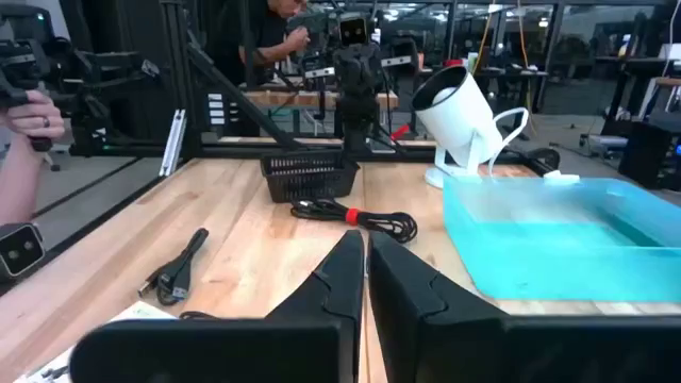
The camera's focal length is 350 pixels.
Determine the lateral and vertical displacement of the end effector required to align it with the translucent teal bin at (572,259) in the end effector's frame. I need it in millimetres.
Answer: Right: 211 millimetres / down: 119 millimetres.
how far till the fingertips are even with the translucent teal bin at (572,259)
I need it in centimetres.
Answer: 18.7 centimetres.
